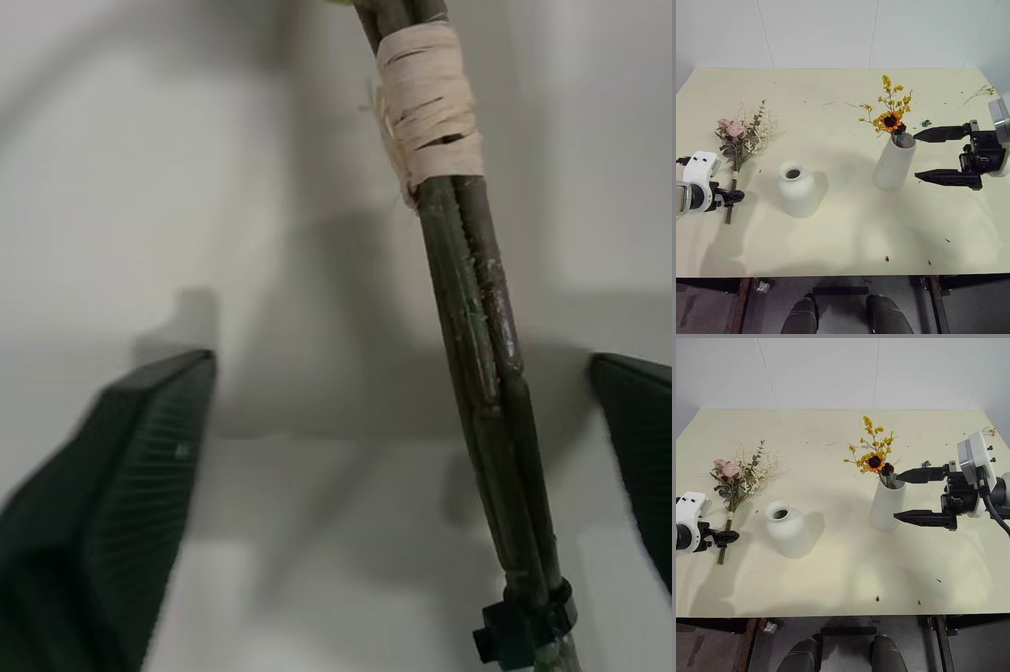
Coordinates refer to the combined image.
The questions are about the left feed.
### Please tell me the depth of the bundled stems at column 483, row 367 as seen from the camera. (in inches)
3.3 in.

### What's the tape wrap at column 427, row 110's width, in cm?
1.5 cm.

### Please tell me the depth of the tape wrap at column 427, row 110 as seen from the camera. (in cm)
8.3 cm.

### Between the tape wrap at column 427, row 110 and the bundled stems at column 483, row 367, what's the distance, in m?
0.038 m.

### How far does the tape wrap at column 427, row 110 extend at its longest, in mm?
22 mm.

